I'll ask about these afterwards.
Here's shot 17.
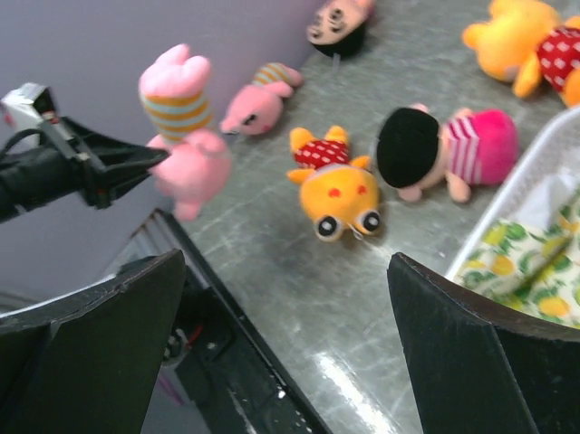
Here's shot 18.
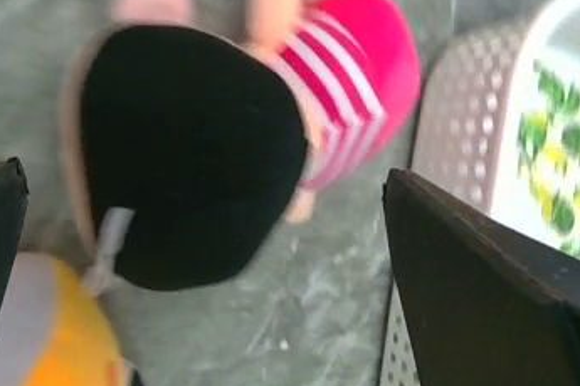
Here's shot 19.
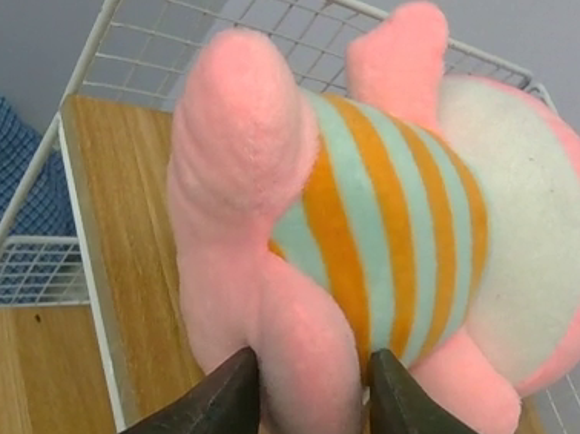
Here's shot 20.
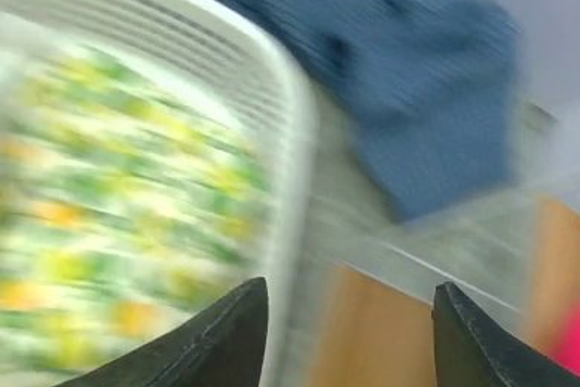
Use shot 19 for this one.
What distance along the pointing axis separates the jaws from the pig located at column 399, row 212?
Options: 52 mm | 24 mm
24 mm
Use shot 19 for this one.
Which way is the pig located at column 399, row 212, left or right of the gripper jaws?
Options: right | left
right
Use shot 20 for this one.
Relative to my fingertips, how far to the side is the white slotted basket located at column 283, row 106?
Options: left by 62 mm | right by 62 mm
left by 62 mm
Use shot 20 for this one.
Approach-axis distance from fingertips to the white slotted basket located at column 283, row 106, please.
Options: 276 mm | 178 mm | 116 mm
276 mm
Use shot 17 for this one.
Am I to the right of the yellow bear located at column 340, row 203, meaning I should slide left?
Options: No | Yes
No
